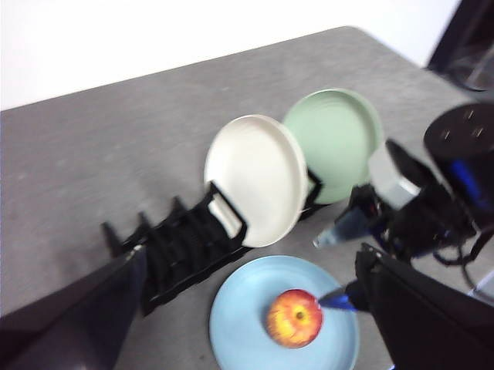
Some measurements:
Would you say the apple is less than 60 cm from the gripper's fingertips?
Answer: Yes.
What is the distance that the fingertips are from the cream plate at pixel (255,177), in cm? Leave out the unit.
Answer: 43.7
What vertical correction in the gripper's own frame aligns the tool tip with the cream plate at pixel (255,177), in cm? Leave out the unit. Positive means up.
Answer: -11.5
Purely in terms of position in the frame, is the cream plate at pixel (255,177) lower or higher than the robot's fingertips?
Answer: Higher.
